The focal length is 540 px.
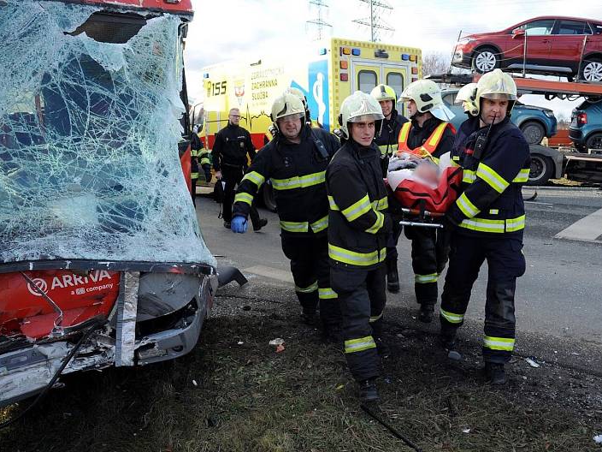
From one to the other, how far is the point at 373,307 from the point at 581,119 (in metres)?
11.4

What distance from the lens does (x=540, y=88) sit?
40.7 ft

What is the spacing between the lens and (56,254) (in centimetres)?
250

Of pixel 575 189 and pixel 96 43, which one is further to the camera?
pixel 575 189

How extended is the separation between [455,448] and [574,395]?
96cm

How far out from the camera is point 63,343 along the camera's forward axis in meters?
2.58

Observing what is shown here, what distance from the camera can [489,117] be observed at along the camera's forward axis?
3350 mm

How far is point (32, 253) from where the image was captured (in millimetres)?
2456

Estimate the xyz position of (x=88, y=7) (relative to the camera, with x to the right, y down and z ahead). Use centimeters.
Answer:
(-120, -123, 304)

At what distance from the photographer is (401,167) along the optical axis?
388 centimetres

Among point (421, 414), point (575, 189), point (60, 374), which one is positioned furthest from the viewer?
point (575, 189)

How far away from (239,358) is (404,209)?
152 cm

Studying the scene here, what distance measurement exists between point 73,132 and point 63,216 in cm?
50

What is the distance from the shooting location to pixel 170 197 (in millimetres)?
3070

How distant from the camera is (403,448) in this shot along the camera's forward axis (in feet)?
8.94

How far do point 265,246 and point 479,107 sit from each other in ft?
13.5

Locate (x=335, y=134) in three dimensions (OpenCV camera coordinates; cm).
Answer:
(27, -71, 426)

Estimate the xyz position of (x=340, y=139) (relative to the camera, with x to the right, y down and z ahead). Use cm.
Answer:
(26, -56, 351)

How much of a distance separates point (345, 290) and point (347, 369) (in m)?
0.63

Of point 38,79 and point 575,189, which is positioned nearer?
point 38,79

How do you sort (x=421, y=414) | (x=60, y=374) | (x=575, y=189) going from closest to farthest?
1. (x=60, y=374)
2. (x=421, y=414)
3. (x=575, y=189)

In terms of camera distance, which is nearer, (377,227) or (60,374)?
(60,374)

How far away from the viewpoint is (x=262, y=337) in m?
4.07
